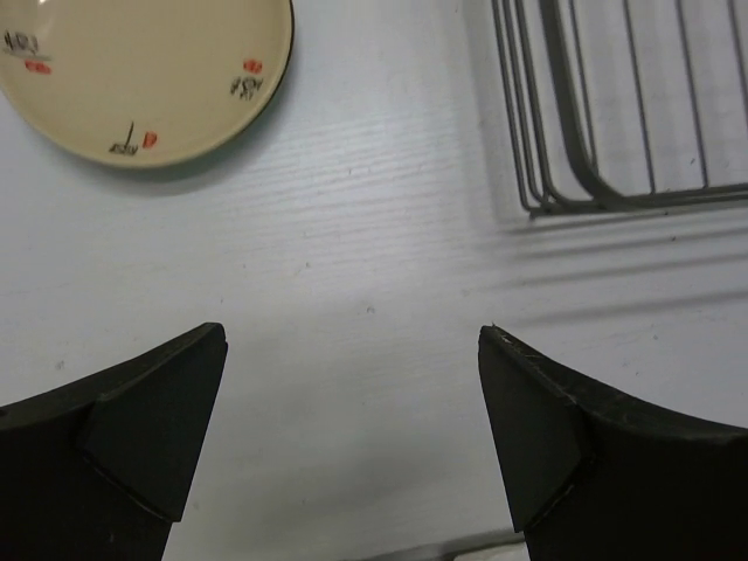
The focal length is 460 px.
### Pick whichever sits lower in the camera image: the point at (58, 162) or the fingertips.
the fingertips

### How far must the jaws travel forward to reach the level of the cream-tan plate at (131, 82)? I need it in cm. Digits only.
15.9

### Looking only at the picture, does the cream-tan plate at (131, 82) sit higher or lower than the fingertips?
higher

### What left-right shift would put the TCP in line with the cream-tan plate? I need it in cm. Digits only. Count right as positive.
-12.3

